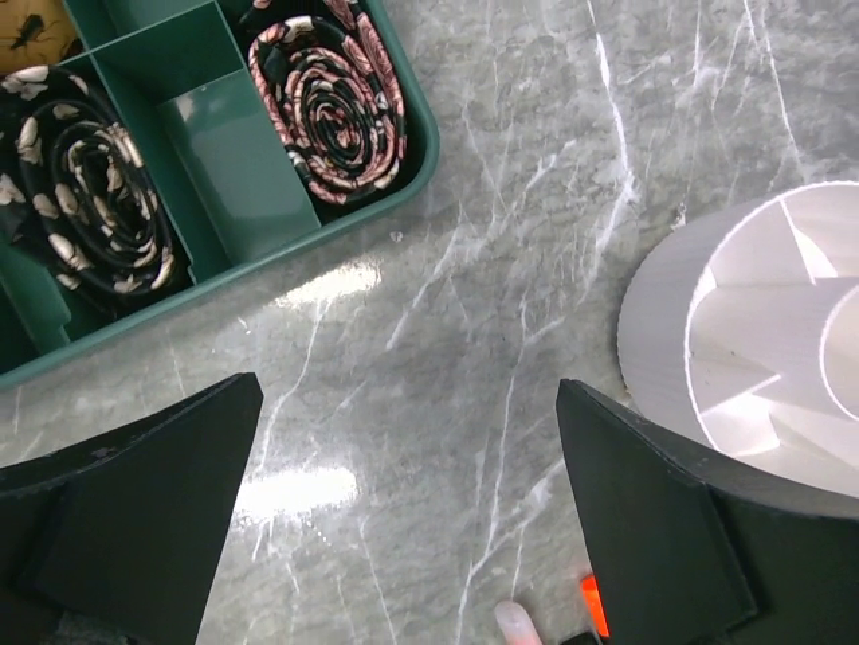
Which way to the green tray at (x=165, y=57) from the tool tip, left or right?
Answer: Left
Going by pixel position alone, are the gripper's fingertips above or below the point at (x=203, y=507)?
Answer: Above
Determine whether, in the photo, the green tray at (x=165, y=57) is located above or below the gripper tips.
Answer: Above
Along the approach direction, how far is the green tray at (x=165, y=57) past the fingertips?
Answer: Roughly 0.180 m
